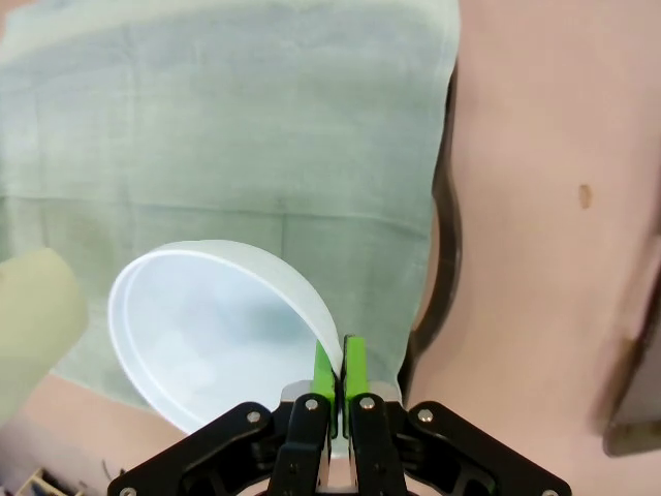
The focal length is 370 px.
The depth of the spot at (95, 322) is 26.9 centimetres.
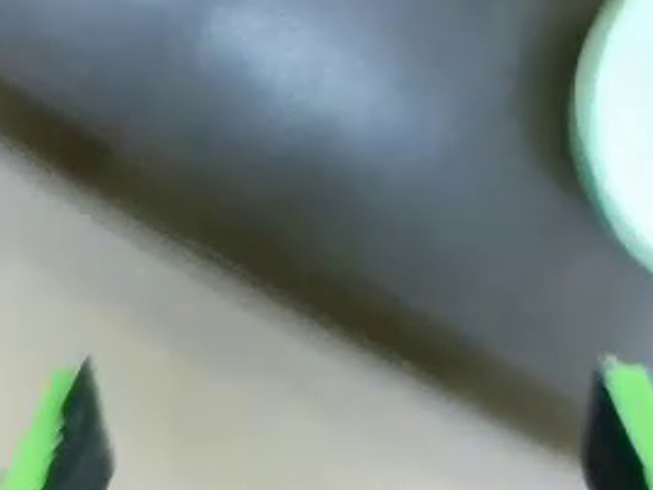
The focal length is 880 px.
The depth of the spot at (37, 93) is 27.2 centimetres.
